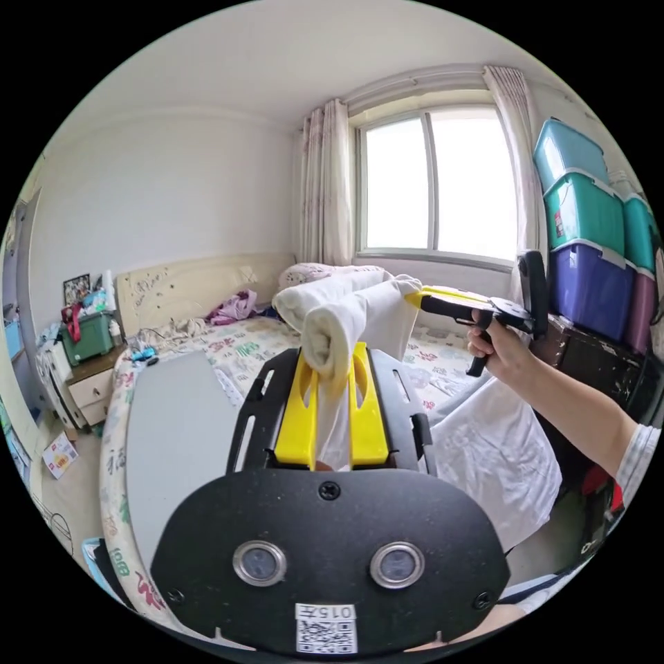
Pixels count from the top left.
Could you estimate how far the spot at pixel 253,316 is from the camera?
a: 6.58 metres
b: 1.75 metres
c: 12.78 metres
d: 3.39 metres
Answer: b
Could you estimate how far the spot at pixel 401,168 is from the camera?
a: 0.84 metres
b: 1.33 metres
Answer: b
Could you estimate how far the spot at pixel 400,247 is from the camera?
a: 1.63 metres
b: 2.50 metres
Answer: a
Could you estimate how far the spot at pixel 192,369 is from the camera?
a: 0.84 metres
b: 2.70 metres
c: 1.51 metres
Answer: a
